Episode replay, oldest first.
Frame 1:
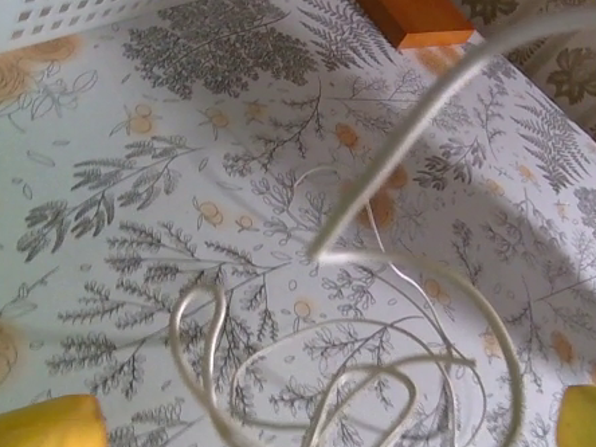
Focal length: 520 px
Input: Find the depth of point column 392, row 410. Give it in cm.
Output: Seen from the camera, point column 392, row 410 lies at a depth of 25.3 cm.
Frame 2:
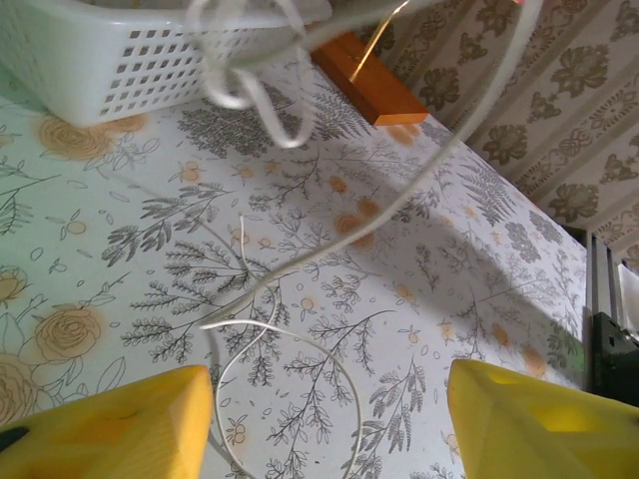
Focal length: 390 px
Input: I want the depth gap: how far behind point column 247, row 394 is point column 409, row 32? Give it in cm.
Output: Point column 409, row 32 is farther from the camera than point column 247, row 394 by 41.4 cm.
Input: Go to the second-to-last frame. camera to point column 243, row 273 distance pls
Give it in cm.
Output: Point column 243, row 273 is at a depth of 25.9 cm.
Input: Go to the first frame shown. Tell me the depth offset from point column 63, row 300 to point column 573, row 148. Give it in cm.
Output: Along the optical axis, point column 573, row 148 is offset behind point column 63, row 300 by 30.7 cm.
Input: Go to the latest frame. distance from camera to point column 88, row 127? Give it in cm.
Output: The camera sees point column 88, row 127 at a depth of 27.1 cm.
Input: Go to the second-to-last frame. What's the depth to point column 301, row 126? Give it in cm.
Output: The depth of point column 301, row 126 is 34.1 cm.
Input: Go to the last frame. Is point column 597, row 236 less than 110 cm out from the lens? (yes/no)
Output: Yes.
